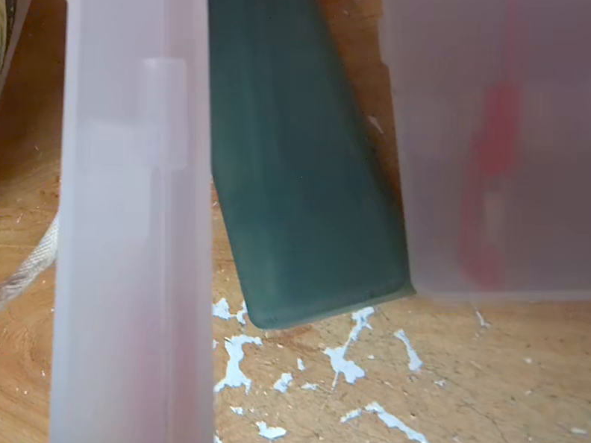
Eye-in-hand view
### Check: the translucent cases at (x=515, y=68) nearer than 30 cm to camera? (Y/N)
Y

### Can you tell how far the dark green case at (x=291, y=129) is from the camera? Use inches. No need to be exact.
9 in

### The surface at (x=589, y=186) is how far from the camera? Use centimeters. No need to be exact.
20 cm

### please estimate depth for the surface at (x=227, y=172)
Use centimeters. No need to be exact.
24 cm

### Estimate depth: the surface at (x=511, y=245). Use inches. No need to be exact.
8 in

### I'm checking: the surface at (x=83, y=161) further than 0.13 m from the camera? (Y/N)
N

